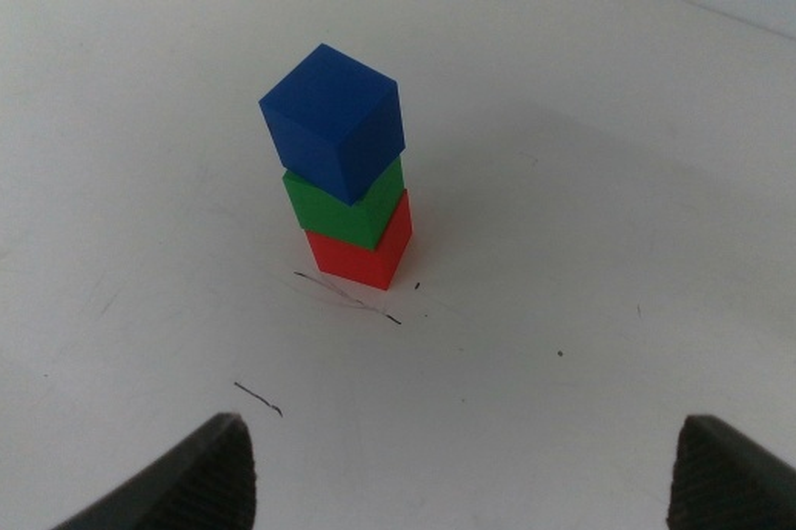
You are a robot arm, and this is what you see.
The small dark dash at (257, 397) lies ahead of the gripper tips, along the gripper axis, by 28 cm.
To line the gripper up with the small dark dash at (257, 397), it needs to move 11 cm left.
